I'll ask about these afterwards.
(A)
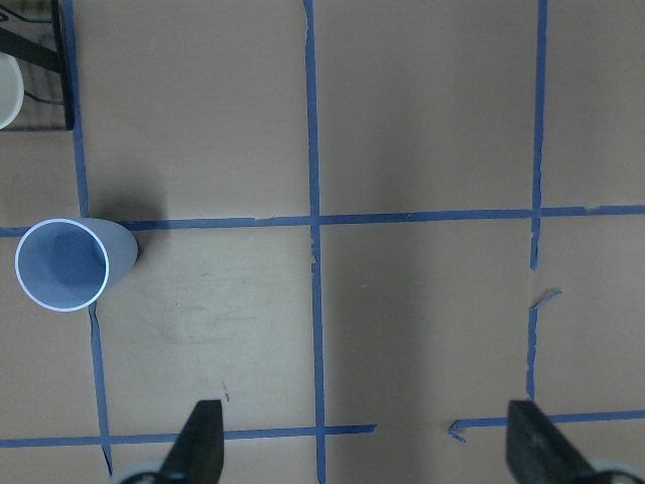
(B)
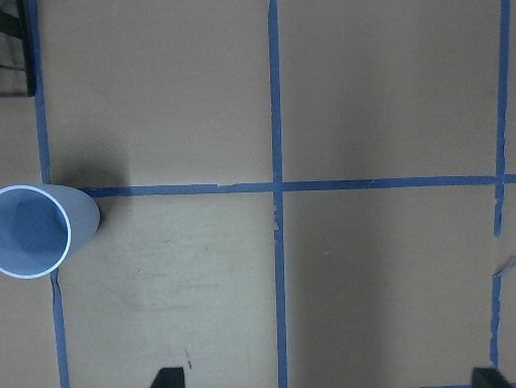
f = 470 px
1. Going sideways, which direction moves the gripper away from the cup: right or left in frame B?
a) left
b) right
b
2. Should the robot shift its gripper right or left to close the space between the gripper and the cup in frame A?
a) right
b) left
b
